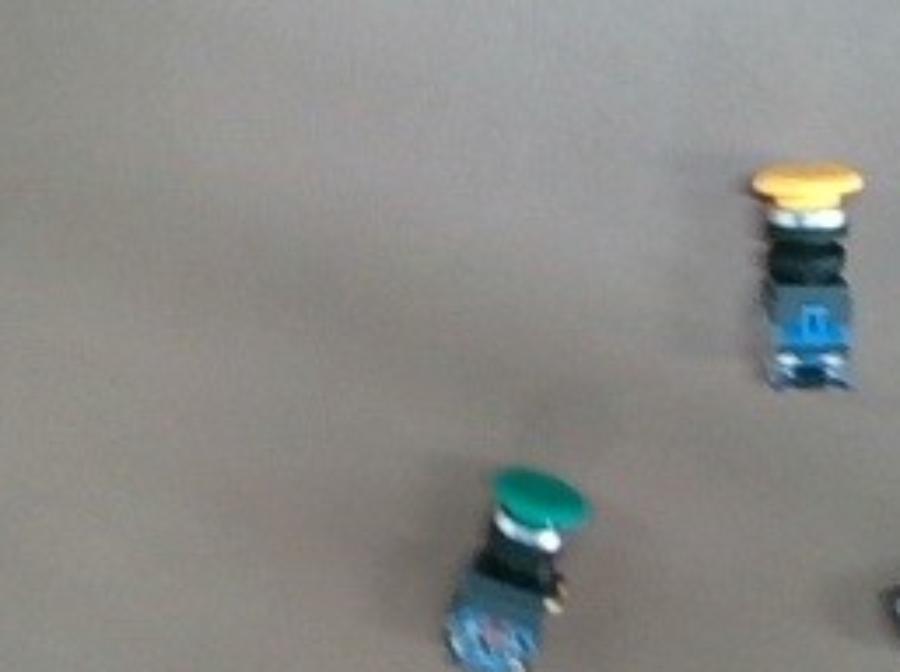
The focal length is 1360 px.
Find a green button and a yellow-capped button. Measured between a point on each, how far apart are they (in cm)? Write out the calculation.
Green button: pixel (544, 502), depth ≈ 52.1 cm
Yellow-capped button: pixel (800, 187), depth ≈ 48.5 cm
Offset in the image plane ≈ 14.8 cm
Depth offset = 52.1 − 48.5 = 3.6 cm
Straight-line distance = √(offset in the image plane² + depth offset²) = √(14.8² + 3.6²) = 15.2 cm
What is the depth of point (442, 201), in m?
0.53
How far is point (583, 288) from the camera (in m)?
0.53
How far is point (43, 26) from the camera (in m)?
0.53
